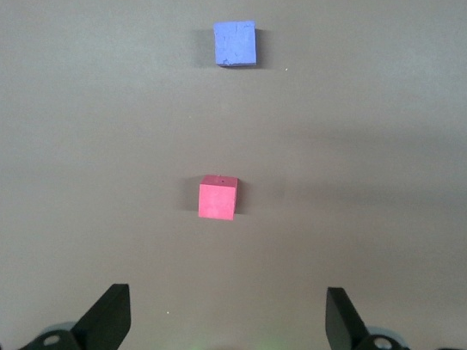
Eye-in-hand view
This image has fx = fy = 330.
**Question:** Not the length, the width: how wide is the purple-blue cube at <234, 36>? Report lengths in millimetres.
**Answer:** Approx. 59 mm.

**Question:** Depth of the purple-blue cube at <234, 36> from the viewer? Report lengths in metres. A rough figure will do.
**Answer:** Approx. 0.49 m.

